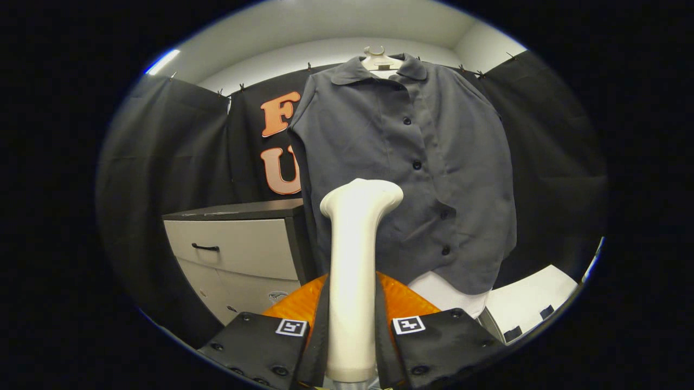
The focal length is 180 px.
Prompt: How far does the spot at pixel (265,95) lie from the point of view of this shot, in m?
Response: About 0.948 m.

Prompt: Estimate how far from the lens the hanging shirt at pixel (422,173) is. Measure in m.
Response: About 0.294 m.

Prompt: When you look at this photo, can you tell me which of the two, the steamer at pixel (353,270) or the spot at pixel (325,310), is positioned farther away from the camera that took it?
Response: The steamer at pixel (353,270).

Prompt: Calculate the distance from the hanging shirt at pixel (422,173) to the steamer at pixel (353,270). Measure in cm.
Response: approx 24.8 cm

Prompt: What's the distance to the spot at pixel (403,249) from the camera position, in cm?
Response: Roughly 30.2 cm.

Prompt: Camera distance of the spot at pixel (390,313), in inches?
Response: Estimated at 3.1 in.

